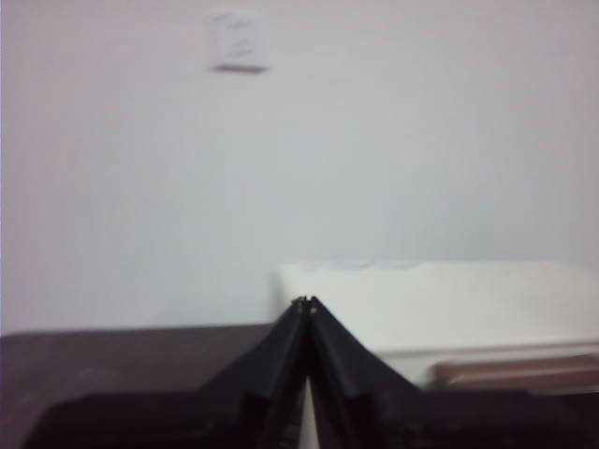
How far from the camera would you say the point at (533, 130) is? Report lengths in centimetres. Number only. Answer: 83.9
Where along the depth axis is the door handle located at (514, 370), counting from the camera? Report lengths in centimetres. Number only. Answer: 27.9
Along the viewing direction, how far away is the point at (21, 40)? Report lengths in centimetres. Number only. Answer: 68.4
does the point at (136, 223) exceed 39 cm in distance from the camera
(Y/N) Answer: Y
